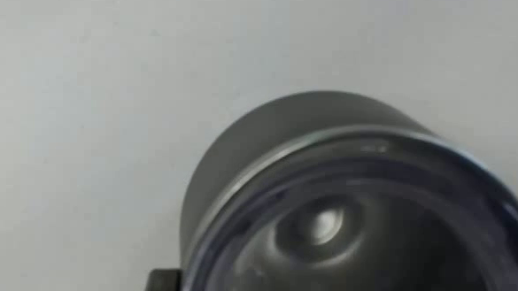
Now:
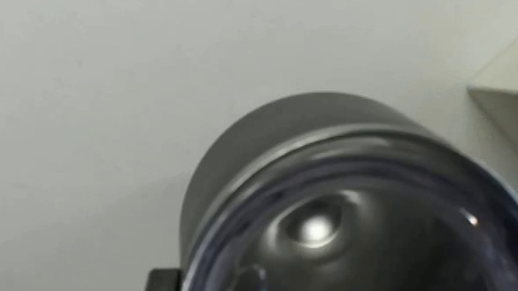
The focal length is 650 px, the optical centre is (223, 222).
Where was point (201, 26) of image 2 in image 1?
out of view
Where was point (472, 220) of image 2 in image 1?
moved
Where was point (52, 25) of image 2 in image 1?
out of view
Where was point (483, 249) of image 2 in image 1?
moved
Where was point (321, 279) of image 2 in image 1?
moved
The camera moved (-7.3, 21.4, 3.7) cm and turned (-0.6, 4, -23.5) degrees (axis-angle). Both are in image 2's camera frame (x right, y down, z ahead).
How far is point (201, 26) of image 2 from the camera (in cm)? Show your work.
Same point in image 1: out of view, so can't triangulate
Depth ≈ 24.7 cm
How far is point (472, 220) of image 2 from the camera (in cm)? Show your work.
Same point in image 1: it moved, so can't triangulate
Depth ≈ 15.2 cm
